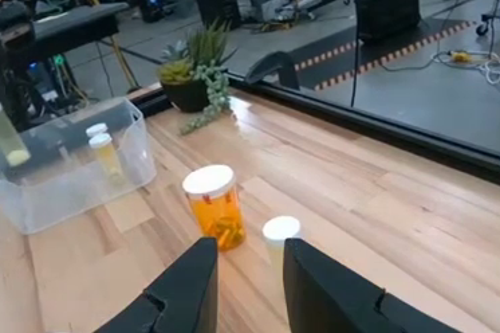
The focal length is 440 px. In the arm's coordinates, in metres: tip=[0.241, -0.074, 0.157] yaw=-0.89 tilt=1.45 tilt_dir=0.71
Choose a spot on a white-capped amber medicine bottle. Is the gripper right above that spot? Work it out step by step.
White-capped amber medicine bottle: at (209, 183)
Where the gripper would land: below the image
Gap right in the image ≈ -0.043 m
Gap up in the image ≈ 0.242 m
Image right, in the arm's axes = (cos(yaw), sin(yaw)) = (cos(-0.89), sin(-0.89)) = (0.629, -0.777)
Image up, in the arm's axes = (-sin(yaw), cos(yaw)) = (0.777, 0.629)
Move = gap right * image right + gap up * image up = -0.043 * (0.629, -0.777) + 0.242 * (0.777, 0.629) = (0.161, 0.186) m
Target = tip + move = (0.241, -0.074) + (0.161, 0.186) = (0.402, 0.112) m
Length of the move = sqrt(0.161^2 + 0.186^2) = 0.246 m
Lined up (within 0.02 m)? 0.246 >= 0.02, so no
